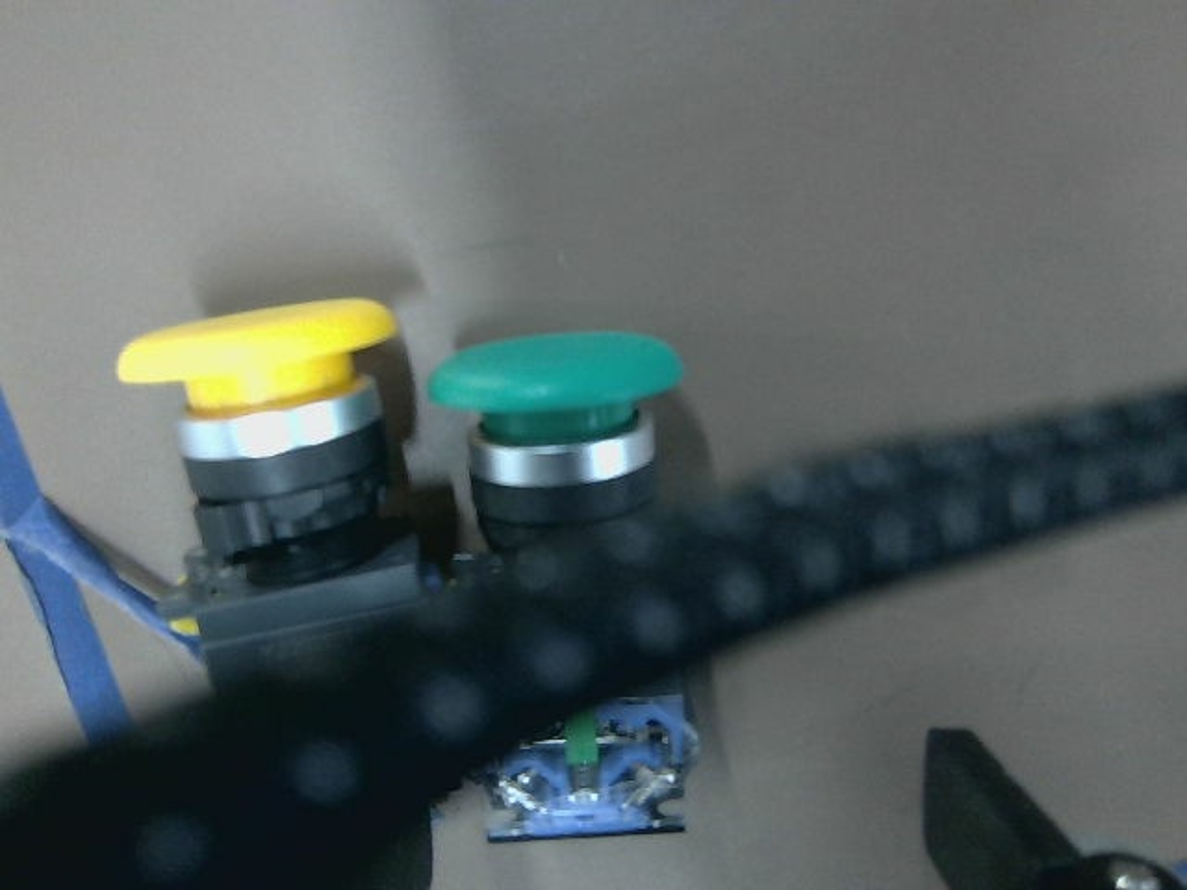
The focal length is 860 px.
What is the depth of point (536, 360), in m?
0.130
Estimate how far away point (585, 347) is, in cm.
13.5
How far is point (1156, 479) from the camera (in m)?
0.155
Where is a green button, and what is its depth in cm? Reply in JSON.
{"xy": [549, 388], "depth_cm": 12.5}
